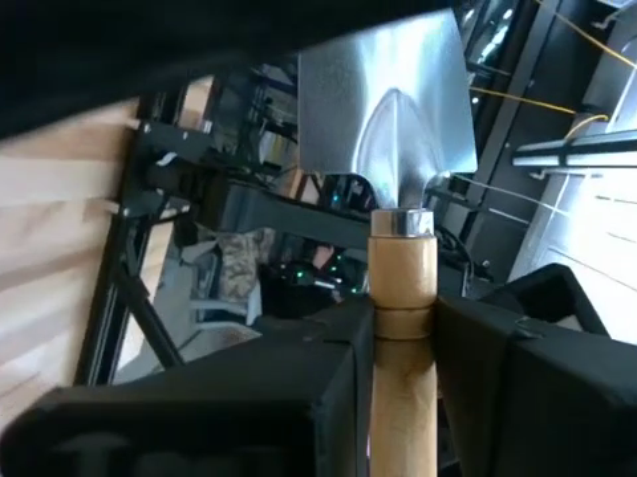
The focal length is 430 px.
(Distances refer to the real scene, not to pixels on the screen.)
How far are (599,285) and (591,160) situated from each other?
4.441ft

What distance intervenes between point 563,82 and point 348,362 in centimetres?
543.2

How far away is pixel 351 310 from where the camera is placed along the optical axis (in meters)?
0.090

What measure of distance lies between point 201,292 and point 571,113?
13.936 ft

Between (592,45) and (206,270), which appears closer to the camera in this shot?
(206,270)

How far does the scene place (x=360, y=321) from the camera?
0.080 metres

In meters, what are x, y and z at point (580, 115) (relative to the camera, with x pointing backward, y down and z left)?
(-4.386, -1.327, -2.828)

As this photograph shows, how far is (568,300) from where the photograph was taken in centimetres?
19.3

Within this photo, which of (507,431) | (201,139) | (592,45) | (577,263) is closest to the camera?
(507,431)

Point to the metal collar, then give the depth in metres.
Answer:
(401, 221), 0.098 metres

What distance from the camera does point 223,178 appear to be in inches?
22.61

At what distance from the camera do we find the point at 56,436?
4.2 cm

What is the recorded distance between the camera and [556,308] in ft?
0.641

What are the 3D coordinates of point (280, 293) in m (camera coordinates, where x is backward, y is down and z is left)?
(-2.247, 0.284, 0.189)

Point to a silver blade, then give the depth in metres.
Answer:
(386,98), 0.101 metres

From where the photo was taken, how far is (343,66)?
0.101 meters

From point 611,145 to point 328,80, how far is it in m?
2.803

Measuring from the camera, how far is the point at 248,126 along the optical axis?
300.8cm

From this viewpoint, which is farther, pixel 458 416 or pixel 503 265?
pixel 503 265
